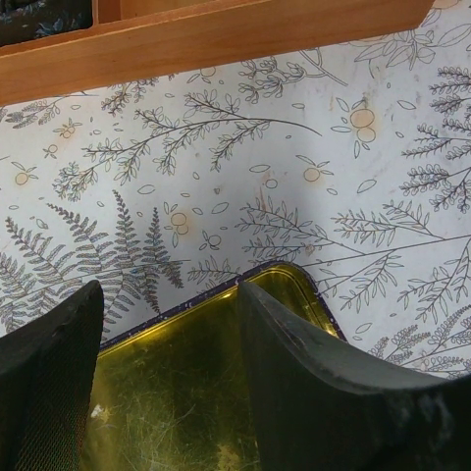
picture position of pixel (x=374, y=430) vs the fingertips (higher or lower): lower
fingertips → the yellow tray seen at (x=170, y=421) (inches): 4.4
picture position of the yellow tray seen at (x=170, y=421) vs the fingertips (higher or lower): lower
